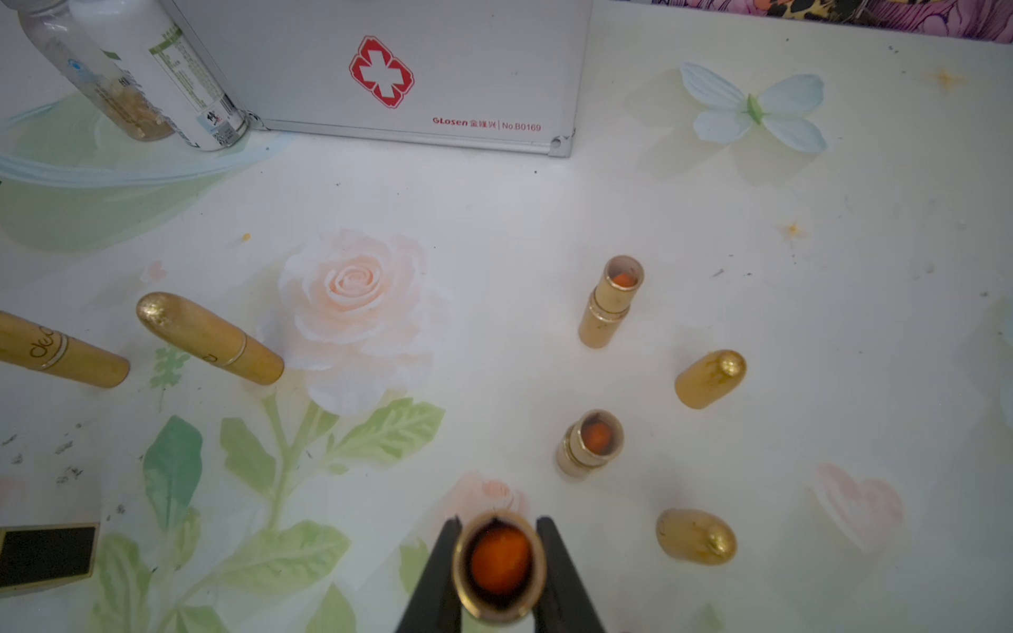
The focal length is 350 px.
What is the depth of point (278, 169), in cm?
26.5
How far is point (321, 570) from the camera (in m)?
0.164
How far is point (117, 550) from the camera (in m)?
0.171
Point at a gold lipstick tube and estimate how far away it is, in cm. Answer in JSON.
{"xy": [170, 315], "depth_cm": 14.1}
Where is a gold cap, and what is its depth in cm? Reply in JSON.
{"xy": [715, 374], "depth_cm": 16.0}
